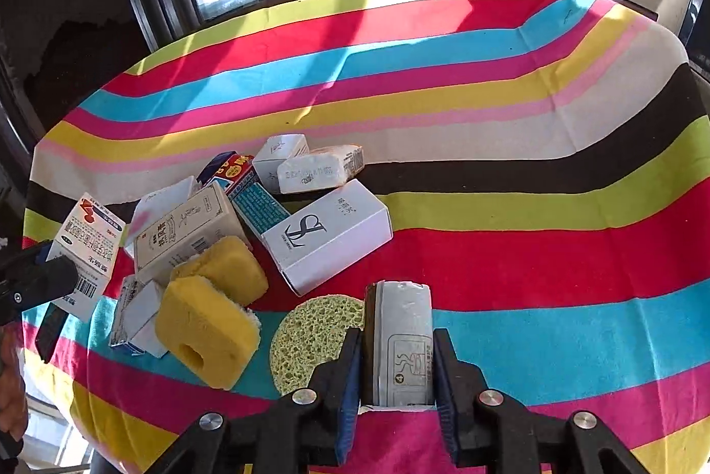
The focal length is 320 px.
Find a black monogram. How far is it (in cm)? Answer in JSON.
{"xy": [312, 223], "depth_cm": 20.7}
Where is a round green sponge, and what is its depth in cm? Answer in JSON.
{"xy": [308, 335], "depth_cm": 17.9}
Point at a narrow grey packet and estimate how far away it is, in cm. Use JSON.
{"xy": [401, 310], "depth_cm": 11.0}
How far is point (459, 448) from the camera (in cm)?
6.6
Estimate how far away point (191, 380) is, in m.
0.179
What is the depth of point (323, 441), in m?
0.067
